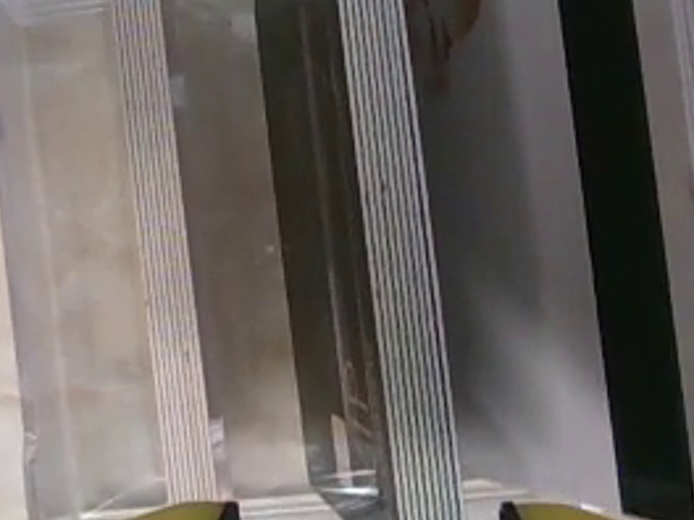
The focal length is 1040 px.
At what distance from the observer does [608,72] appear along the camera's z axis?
12.6 cm

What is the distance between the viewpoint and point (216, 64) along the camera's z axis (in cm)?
20.2

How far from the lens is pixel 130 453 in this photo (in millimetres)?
209

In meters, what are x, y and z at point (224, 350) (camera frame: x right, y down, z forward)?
(-0.024, 0.017, 0.205)

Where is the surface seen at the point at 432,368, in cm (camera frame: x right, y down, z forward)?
(1.1, 1.3, 12.9)

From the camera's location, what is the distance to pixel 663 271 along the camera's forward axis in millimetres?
124

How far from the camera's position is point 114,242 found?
207 mm

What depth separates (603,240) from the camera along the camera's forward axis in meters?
0.13

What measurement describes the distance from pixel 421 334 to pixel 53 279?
0.344 ft

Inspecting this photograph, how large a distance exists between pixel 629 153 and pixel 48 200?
0.12m

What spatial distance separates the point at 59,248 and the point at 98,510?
0.05 m

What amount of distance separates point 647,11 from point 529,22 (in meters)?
0.02

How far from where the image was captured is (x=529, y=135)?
0.431ft

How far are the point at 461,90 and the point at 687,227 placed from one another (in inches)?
1.32

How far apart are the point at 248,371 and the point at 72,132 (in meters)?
0.06

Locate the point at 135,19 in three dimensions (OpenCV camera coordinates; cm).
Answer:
(-3.0, -3.4, 14.5)

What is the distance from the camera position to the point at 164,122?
146mm

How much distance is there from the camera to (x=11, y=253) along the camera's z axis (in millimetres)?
210
